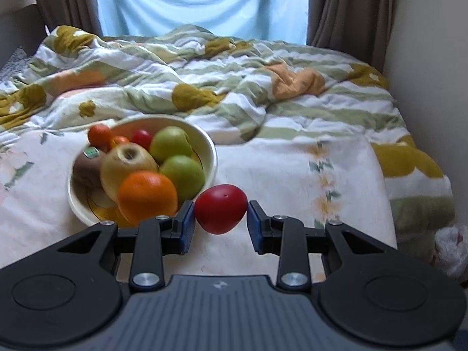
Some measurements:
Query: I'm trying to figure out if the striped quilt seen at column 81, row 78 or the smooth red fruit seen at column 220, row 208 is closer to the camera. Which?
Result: smooth red fruit
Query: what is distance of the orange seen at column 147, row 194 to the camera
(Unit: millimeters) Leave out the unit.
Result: 213
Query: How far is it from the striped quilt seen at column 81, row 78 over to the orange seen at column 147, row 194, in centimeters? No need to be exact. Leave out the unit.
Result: 84
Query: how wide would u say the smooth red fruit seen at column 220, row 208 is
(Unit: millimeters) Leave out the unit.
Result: 30
